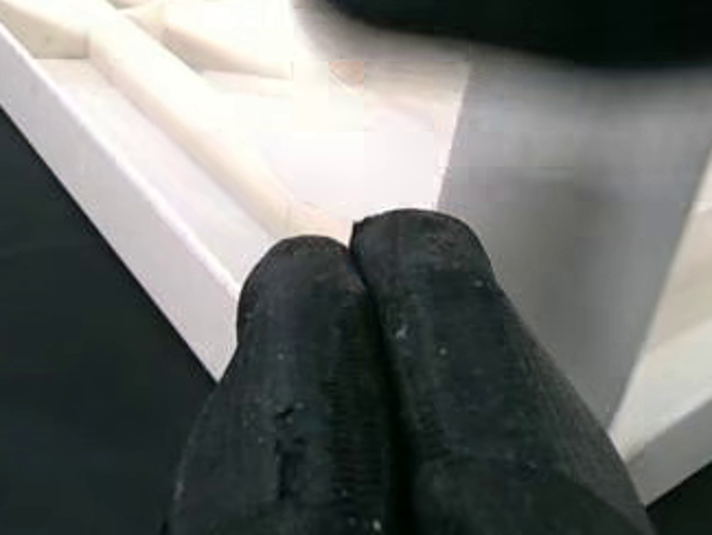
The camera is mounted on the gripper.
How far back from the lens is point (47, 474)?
0.195 metres.

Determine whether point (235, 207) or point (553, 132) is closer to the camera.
Point (553, 132).

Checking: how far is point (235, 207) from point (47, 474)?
0.096 metres.

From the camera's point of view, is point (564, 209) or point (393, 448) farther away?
Point (564, 209).

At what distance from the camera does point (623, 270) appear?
0.134 metres.

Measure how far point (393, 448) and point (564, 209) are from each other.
0.071 metres.

